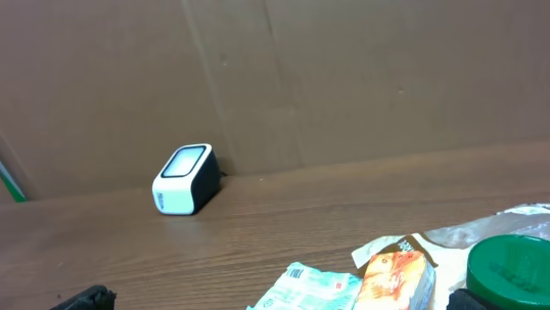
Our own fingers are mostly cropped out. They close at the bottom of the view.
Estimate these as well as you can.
The approach depth from the fingertips to the green lid at (x=529, y=275) is about 9.2 cm.
For the fingers to line up with the green lid at (x=529, y=275), the hand should shift 15.0 cm right.
The straight-line distance between the gripper tips and the pale green packet at (x=306, y=303) is 22.7 cm.
